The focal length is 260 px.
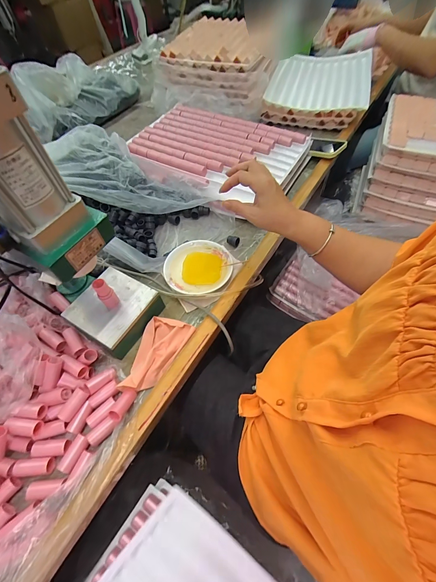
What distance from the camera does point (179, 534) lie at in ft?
1.024

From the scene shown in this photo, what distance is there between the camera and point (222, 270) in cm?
51.7

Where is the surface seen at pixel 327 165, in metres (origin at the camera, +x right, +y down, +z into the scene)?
(0.291, -0.334, 0.708)

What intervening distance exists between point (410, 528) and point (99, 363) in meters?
0.432

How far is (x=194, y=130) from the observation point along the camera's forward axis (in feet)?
2.388

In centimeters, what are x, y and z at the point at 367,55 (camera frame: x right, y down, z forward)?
(54.7, -86.1, 97.4)

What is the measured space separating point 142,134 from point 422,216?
861mm

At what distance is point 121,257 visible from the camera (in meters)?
0.515

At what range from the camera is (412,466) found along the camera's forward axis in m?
0.172

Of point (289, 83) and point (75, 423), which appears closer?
point (75, 423)

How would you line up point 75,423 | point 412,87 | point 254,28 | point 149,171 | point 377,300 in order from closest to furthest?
point 377,300 → point 75,423 → point 149,171 → point 254,28 → point 412,87

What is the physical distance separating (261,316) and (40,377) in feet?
1.364

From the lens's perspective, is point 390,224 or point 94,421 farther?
point 390,224

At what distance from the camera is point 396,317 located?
230mm

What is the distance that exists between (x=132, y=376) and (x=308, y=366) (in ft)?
0.855

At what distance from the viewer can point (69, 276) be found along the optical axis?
31.2 centimetres

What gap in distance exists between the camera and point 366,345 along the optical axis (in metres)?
0.251

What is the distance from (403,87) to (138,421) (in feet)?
4.695

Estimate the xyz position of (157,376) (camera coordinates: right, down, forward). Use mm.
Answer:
(-98, 139, 425)

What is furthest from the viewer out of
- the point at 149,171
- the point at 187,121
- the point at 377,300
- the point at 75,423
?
the point at 187,121

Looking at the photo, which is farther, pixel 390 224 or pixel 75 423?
pixel 390 224

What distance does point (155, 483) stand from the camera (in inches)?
20.96

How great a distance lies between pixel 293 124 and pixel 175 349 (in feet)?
2.798
